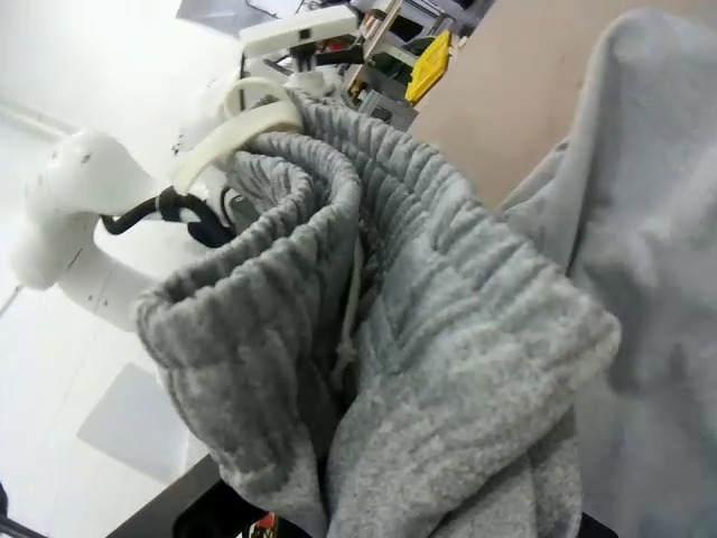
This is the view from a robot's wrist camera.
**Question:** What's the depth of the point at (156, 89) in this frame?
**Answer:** 3.43 m.

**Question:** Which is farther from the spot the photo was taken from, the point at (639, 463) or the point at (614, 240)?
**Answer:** The point at (614, 240).

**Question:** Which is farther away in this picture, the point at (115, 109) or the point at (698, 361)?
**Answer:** The point at (115, 109).

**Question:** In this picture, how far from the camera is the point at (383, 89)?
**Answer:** 2.29 m.

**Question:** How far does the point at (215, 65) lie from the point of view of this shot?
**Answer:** 3.37 m.

